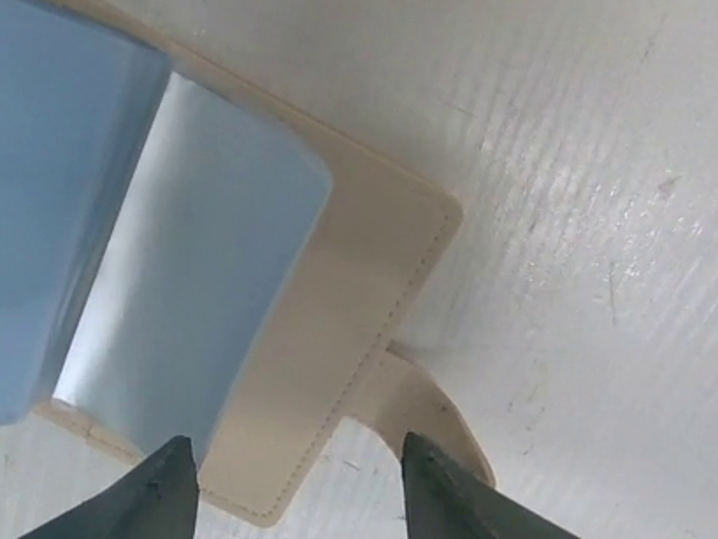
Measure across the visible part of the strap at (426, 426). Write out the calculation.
Physical size: about 4.5 cm
Edges: (363, 374), (496, 483)
Size in the image = sqrt((496 - 363)^2 + (483 - 374)^2) = 172 px
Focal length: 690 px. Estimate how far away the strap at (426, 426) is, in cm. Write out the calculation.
Distance from the camera = focal length * physical size / size in the image = 690 * 4.5 / 172 = 18.1 cm
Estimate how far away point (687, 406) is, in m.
0.175
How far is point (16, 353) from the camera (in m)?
0.167
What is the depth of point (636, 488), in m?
0.184
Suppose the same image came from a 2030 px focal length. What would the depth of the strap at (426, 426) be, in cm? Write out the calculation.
Distance from the camera = focal length * physical size / size in the image = 2030 * 4.5 / 172 = 53.1 cm
